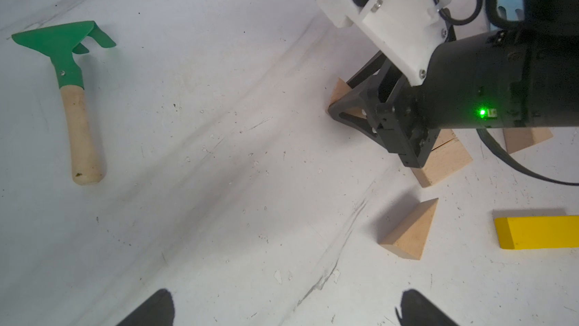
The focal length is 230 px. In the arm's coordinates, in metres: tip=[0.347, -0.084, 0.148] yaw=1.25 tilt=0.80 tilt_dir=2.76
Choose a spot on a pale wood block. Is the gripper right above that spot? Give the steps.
Pale wood block: pixel (522, 138)
Spot straight below the gripper: (281, 277)
Error right in the picture ≈ 0.266 m
Error up in the picture ≈ 0.133 m
Picture right, in the arm's axes = (cos(yaw), sin(yaw)) = (cos(1.25), sin(1.25)) = (0.315, 0.949)
Picture up, in the arm's axes = (-sin(yaw), cos(yaw)) = (-0.949, 0.315)
Move = error right * picture right + error up * picture up = 0.266 * (0.315, 0.949) + 0.133 * (-0.949, 0.315) = (-0.042, 0.294) m
Target = tip + move = (0.347, -0.084) + (-0.042, 0.294) = (0.305, 0.210) m
Length of the move = sqrt((-0.042)^2 + 0.294^2) = 0.297 m
Lined up (within 0.02 m)? 0.297 >= 0.02, so no
